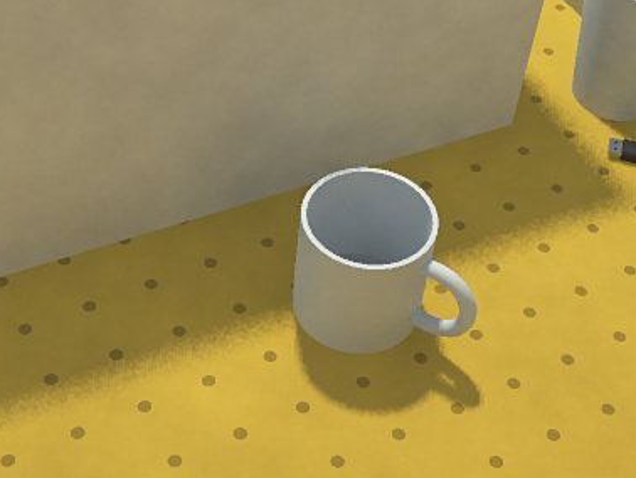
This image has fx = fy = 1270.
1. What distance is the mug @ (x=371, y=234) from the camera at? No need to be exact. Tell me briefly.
0.77 m or so.
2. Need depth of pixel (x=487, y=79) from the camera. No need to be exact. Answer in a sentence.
The camera is 0.83 m from pixel (x=487, y=79).
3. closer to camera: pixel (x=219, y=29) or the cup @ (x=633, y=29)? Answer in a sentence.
Pretty sure it's pixel (x=219, y=29).
